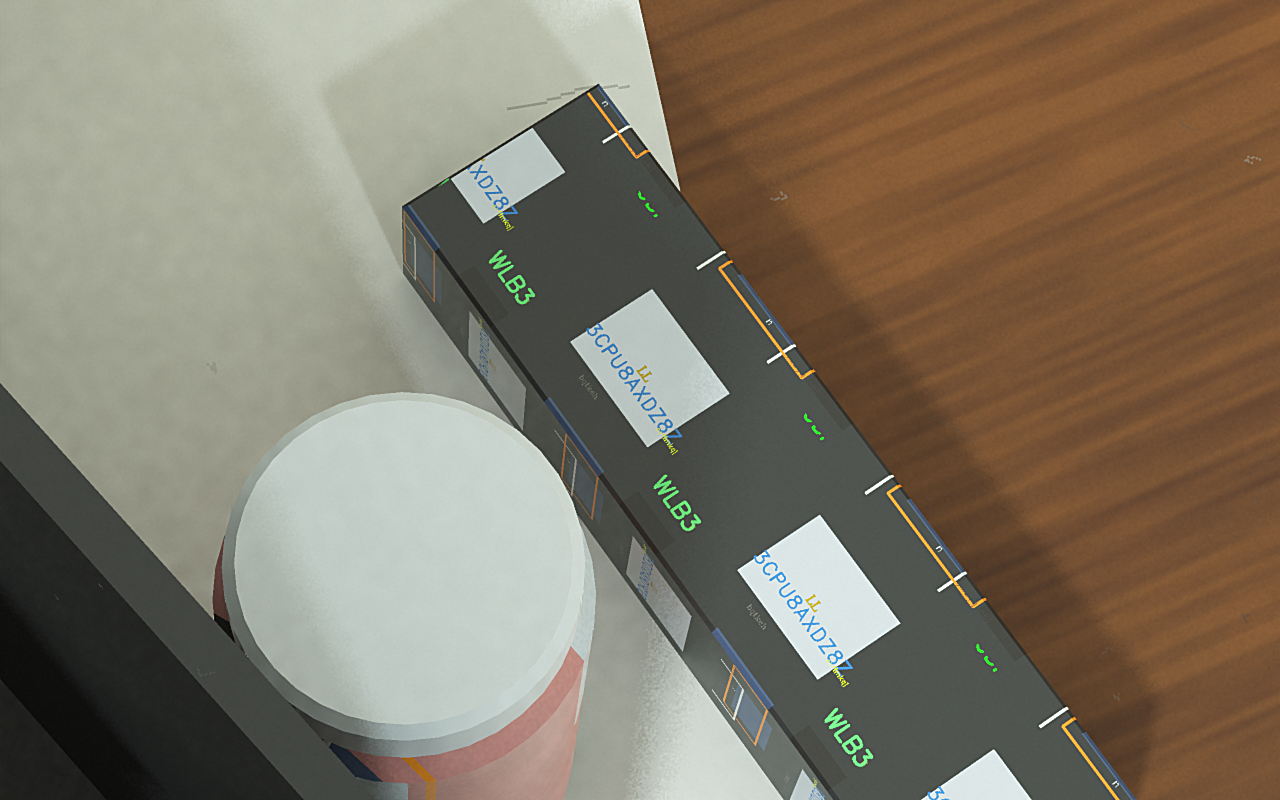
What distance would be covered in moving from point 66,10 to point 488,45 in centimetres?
8.3

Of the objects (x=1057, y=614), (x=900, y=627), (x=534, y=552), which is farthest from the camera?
(x=1057, y=614)

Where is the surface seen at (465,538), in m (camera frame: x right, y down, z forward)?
(-0.027, 0.021, 0.563)

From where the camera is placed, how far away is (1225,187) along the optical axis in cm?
72.8

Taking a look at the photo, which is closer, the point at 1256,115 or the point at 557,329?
the point at 557,329

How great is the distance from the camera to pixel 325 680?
55.5cm

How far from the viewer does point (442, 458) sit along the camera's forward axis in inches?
22.33

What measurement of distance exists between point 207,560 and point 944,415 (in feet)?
0.471

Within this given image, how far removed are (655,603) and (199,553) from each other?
0.283 ft

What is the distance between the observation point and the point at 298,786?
45.3 cm

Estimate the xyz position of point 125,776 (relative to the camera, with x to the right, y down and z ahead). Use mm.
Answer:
(-86, 63, 613)

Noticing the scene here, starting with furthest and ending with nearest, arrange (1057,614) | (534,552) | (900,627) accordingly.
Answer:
1. (1057,614)
2. (900,627)
3. (534,552)

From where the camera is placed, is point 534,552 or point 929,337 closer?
point 534,552

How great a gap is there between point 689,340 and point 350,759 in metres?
0.132

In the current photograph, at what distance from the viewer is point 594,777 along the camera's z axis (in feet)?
2.232

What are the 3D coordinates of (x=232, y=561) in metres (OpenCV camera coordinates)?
(-0.062, 0.025, 0.560)

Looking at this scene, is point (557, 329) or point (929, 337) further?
point (929, 337)

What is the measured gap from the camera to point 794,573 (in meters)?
0.657

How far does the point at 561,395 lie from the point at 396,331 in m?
0.054

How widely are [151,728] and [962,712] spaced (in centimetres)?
17.3

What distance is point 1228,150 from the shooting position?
0.730 meters

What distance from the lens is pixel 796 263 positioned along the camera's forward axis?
0.718 metres

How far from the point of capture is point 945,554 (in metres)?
0.660
